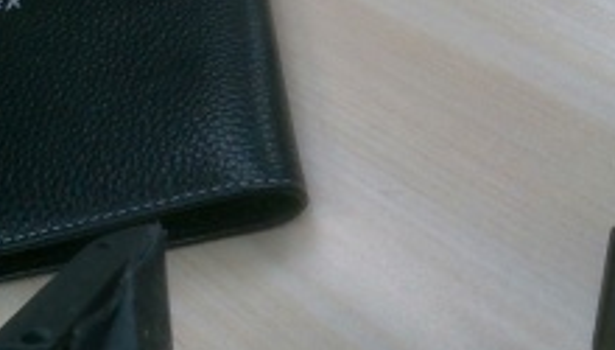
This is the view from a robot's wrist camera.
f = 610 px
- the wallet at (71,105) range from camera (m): 0.157
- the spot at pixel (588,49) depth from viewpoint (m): 0.165
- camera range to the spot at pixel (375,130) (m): 0.160
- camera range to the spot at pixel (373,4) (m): 0.183
